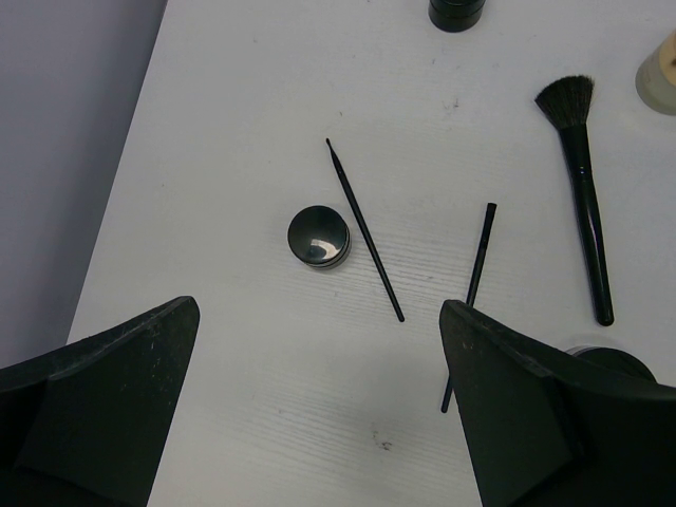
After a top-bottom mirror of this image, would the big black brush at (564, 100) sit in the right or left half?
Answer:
Right
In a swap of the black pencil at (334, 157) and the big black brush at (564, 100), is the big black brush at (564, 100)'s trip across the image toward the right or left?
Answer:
Left
